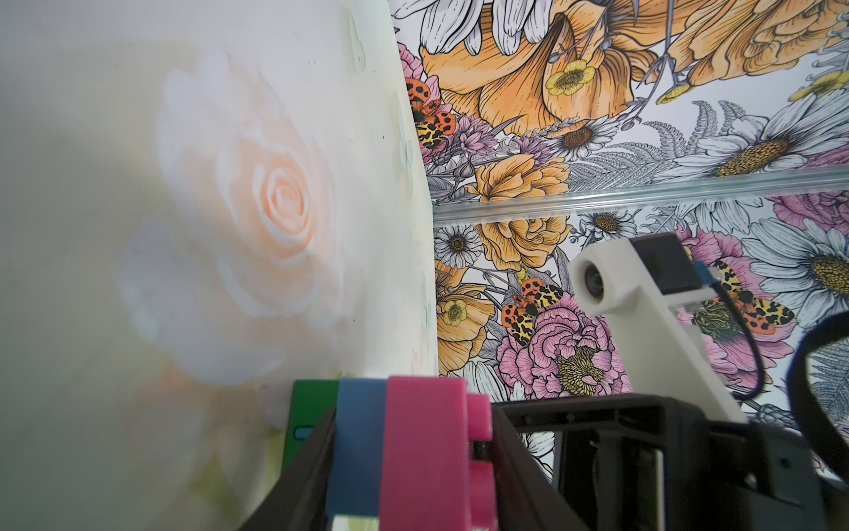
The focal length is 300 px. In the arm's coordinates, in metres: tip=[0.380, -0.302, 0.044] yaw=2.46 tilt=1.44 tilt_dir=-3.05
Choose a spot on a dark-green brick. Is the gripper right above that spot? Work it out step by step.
Dark-green brick: at (312, 405)
Going straight down, the gripper lands at: (319, 421)
Gap right in the image ≈ -0.003 m
Gap up in the image ≈ 0.005 m
Image right, in the arm's axes = (cos(yaw), sin(yaw)) = (cos(2.46), sin(2.46)) = (-0.777, 0.630)
Image up, in the arm's axes = (-sin(yaw), cos(yaw)) = (-0.630, -0.777)
Move = gap right × image right + gap up × image up = -0.003 × (-0.777, 0.630) + 0.005 × (-0.630, -0.777) = (-0.001, -0.006) m
Target = tip + move = (0.380, -0.302) + (-0.001, -0.006) = (0.379, -0.308) m
Distance to move = √((-0.001)² + (-0.006)²) = 0.006 m
Lined up (within 0.02 m)? 0.006 < 0.02, so yes
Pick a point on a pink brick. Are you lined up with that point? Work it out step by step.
Pink brick: at (427, 451)
Going straight down, the gripper lands at: (319, 421)
Gap right in the image ≈ -0.033 m (as if seen from straight overhead; perspective puts the point's pixel right of the landing spot)
Gap up in the image ≈ 0.003 m
Image right, in the arm's axes = (cos(yaw), sin(yaw)) = (cos(2.46), sin(2.46)) = (-0.777, 0.630)
Image up, in the arm's axes = (-sin(yaw), cos(yaw)) = (-0.630, -0.777)
Move = gap right × image right + gap up × image up = -0.033 × (-0.777, 0.630) + 0.003 × (-0.630, -0.777) = (0.024, -0.023) m
Target = tip + move = (0.380, -0.302) + (0.024, -0.023) = (0.404, -0.325) m
Distance to move = √(0.024² + (-0.023)²) = 0.033 m
Lined up (within 0.02 m)? 0.033 ≥ 0.02, so no
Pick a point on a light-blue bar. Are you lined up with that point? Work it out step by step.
Light-blue bar: at (358, 436)
Going straight down, the gripper lands at: (319, 421)
Gap right in the image ≈ -0.023 m (as if seen from straight overhead; perspective puts the point's pixel right of the landing spot)
Gap up in the image ≈ 0.002 m
Image right, in the arm's axes = (cos(yaw), sin(yaw)) = (cos(2.46), sin(2.46)) = (-0.777, 0.630)
Image up, in the arm's axes = (-sin(yaw), cos(yaw)) = (-0.630, -0.777)
Move = gap right × image right + gap up × image up = -0.023 × (-0.777, 0.630) + 0.002 × (-0.630, -0.777) = (0.017, -0.016) m
Target = tip + move = (0.380, -0.302) + (0.017, -0.016) = (0.397, -0.318) m
Distance to move = √(0.017² + (-0.016)²) = 0.023 m
Lined up (within 0.02 m)? 0.023 ≥ 0.02, so no
